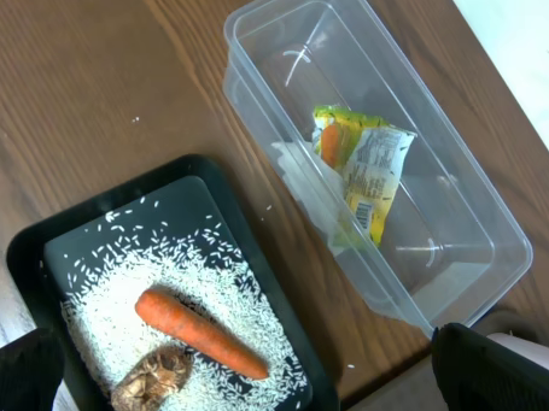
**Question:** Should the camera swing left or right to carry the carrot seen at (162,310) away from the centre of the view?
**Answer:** right

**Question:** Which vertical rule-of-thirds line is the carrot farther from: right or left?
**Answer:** right

